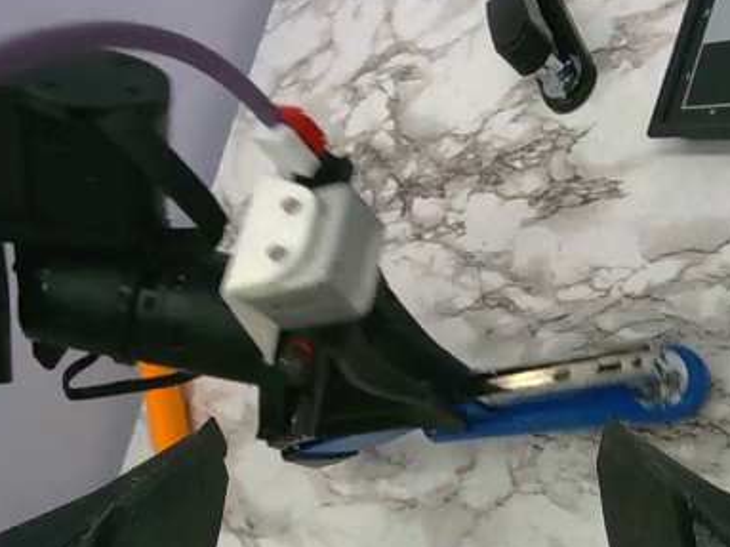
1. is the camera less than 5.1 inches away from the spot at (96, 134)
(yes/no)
No
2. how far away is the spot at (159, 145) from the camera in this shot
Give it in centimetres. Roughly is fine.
29 centimetres
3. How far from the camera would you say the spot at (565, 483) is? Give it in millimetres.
375 millimetres
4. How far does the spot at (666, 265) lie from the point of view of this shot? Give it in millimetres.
372 millimetres
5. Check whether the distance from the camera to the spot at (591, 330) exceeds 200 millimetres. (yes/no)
Yes
